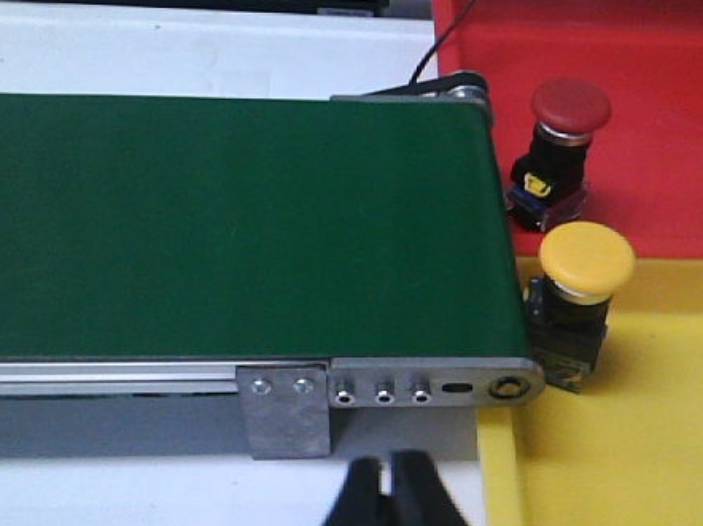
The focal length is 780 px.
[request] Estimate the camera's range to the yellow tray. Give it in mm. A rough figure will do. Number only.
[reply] 329
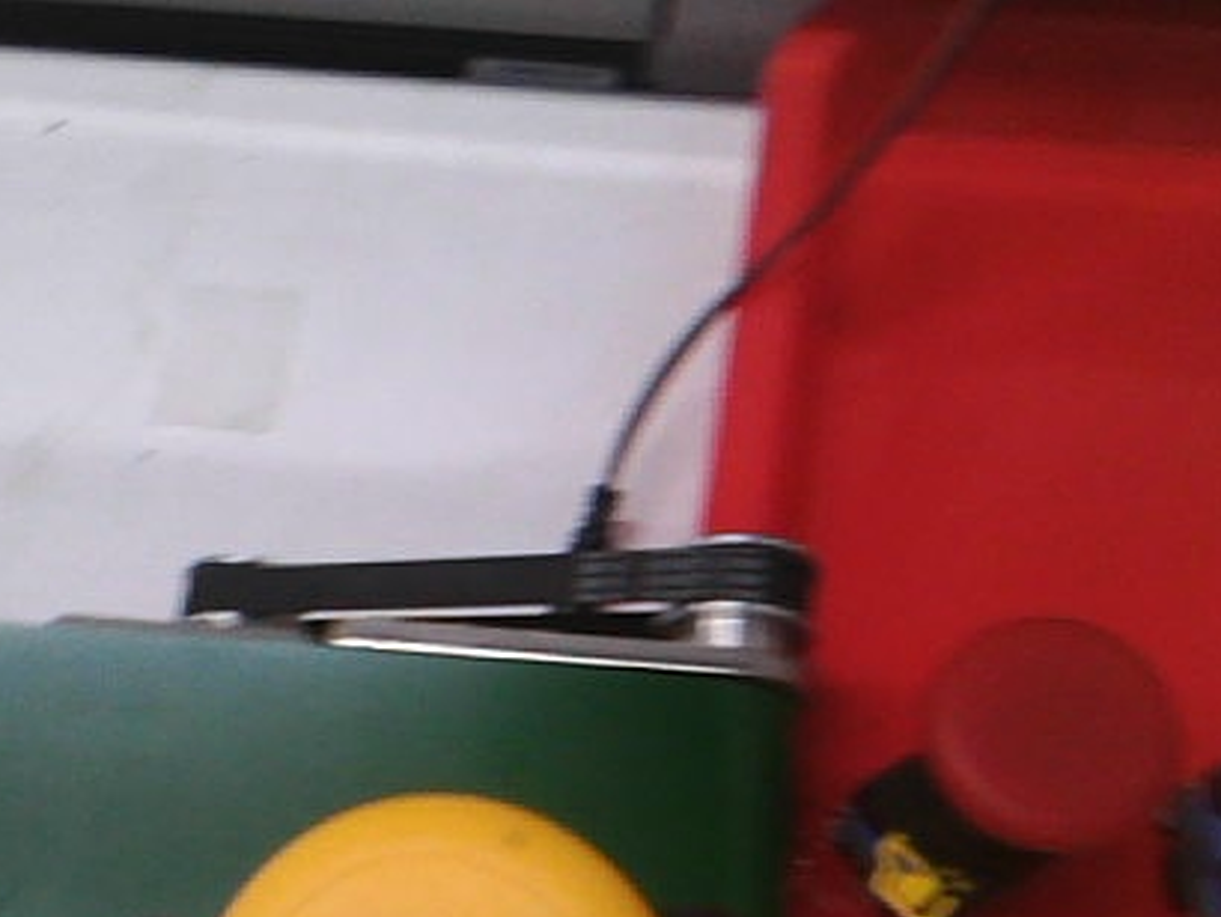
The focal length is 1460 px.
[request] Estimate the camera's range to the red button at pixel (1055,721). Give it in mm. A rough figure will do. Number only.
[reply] 225
